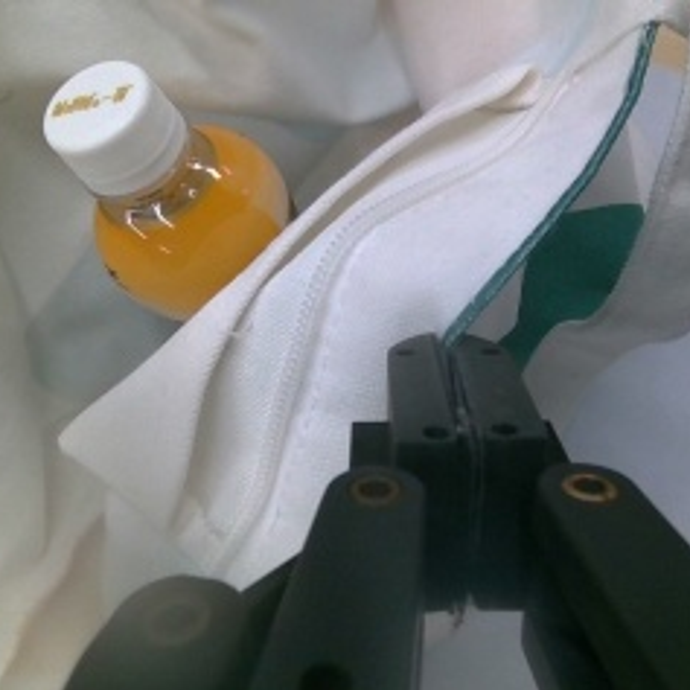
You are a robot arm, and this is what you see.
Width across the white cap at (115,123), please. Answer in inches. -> 1.1 in or so.
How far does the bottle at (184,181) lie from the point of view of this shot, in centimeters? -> It's roughly 16.6 cm from the lens.
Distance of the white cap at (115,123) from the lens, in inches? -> It's 5.8 in away.
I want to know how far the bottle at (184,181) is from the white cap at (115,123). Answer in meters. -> That's roughly 0.023 m.
